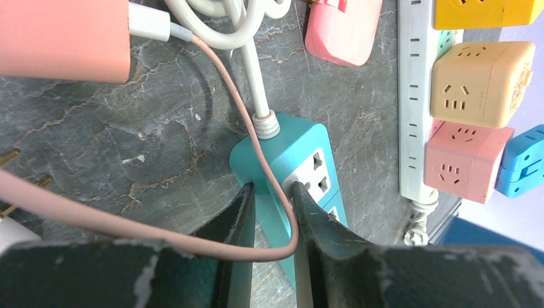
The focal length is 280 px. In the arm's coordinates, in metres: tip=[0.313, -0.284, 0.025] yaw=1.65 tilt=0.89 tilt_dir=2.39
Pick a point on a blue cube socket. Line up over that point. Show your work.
Blue cube socket: at (522, 163)
Going straight down, the gripper lands at: (272, 189)
Gap right in the picture ≈ 0.231 m
Gap up in the picture ≈ -0.024 m, after correcting for the viewing angle (in raw pixels, the point is above the landing spot)
Picture right, in the arm's axes = (cos(yaw), sin(yaw)) = (cos(1.65), sin(1.65)) = (-0.079, 0.997)
Picture up, in the arm's axes = (-sin(yaw), cos(yaw)) = (-0.997, -0.079)
Move = gap right × picture right + gap up × picture up = 0.231 × (-0.079, 0.997) + (-0.024) × (-0.997, -0.079) = (0.006, 0.232) m
Goal = tip + move = (0.313, -0.284) + (0.006, 0.232) = (0.319, -0.052) m
Distance to move = √(0.006² + 0.232²) = 0.232 m
Lined up already (within 0.02 m)? 0.232 ≥ 0.02, so no
